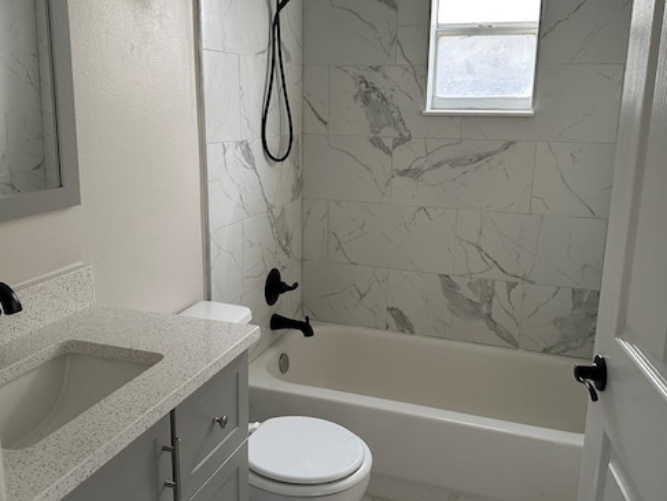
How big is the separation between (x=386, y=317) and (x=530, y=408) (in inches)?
31.3

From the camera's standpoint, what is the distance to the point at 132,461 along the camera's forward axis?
1188mm

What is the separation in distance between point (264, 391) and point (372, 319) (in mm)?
842

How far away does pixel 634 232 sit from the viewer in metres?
1.13

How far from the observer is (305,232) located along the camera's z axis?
315 centimetres

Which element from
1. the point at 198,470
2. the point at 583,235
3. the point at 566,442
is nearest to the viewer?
the point at 198,470

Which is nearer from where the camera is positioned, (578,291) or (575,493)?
(575,493)

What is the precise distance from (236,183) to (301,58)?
0.83 meters

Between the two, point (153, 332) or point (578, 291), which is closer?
point (153, 332)

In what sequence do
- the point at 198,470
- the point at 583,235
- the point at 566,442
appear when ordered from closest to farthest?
the point at 198,470 < the point at 566,442 < the point at 583,235

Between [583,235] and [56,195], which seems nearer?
[56,195]

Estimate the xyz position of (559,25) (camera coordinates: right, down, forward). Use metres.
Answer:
(0.94, -0.93, 2.55)

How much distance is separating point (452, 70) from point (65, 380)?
213 centimetres

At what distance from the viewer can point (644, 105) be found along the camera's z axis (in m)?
1.08

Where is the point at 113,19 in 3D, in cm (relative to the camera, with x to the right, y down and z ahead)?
(-59, -62, 168)

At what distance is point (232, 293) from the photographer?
250 centimetres

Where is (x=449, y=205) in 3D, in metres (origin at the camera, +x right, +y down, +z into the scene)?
(0.54, -0.21, 2.89)

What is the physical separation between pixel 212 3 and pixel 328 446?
1.53 m

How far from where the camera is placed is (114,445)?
1.09 metres

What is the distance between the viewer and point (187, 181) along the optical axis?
2136mm

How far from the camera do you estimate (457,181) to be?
2.85 m

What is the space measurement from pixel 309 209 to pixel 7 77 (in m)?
1.82

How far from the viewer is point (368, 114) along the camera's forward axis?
9.54ft
